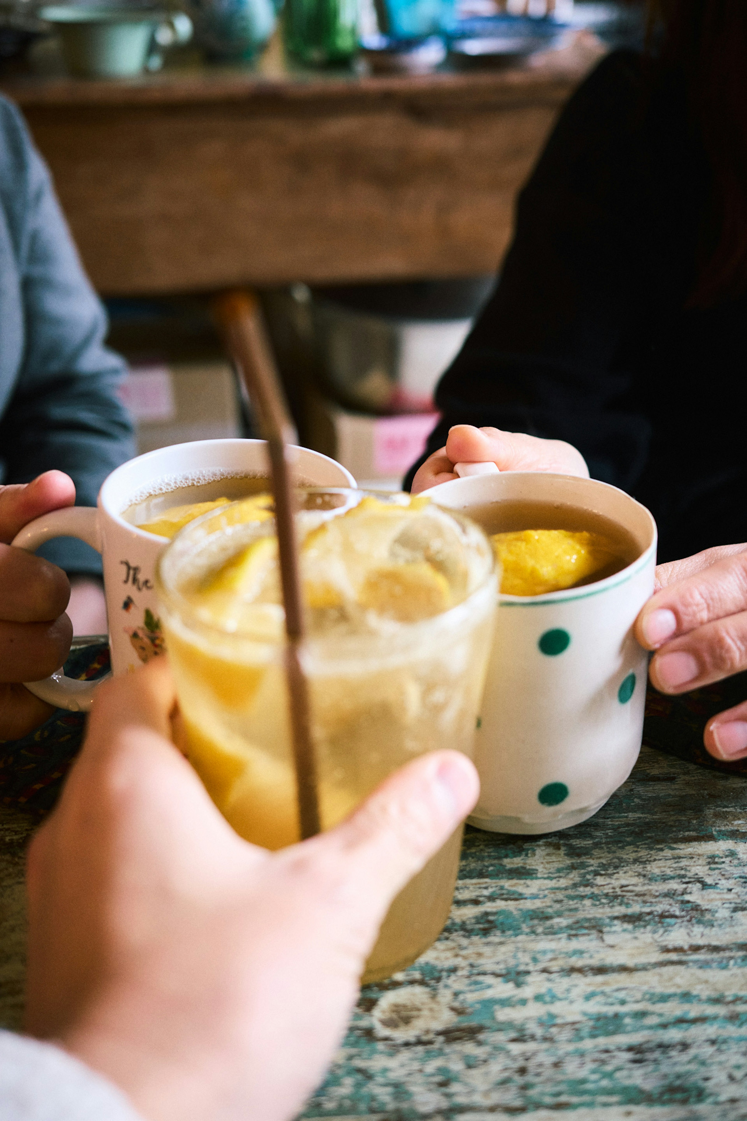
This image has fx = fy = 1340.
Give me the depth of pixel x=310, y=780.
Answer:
approximately 38.1 cm
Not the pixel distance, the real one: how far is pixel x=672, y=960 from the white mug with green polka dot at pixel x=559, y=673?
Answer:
approximately 9.9 cm
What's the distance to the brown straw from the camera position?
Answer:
approximately 33.3 cm
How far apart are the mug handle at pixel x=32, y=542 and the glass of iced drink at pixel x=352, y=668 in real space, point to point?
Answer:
approximately 17.7 cm
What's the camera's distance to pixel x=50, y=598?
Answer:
approximately 52.0 cm
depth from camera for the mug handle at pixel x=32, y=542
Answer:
approximately 48.7 cm
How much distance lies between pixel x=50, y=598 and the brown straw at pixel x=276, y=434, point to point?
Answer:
approximately 21.7 cm
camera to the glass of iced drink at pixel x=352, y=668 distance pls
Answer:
approximately 35.9 cm
